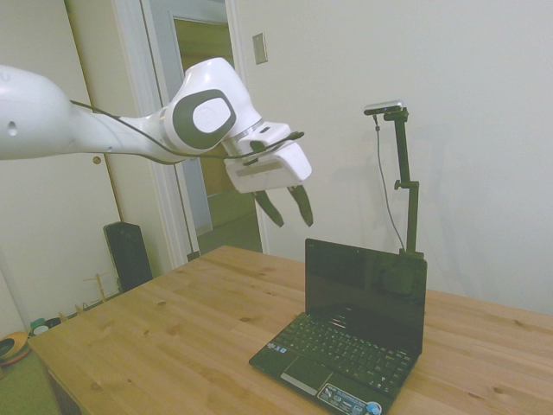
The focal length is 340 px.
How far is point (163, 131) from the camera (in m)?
0.545
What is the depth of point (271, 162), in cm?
62.0
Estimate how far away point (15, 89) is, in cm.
37.3
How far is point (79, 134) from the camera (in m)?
0.465
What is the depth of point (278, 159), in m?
0.602
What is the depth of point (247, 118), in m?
0.595
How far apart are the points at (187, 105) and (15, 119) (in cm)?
21.4
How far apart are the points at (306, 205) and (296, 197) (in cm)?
2.9
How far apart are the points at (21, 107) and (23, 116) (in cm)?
0.9
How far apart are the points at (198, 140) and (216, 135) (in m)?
0.030
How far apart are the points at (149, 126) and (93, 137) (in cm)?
9.3
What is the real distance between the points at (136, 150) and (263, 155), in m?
0.218
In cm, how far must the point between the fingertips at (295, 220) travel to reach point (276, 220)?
4.4
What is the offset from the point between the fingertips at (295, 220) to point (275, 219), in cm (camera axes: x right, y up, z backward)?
-4.1, 0.3, -2.2
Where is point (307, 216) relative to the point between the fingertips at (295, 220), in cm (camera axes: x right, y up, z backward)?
2.1, 1.0, 4.7
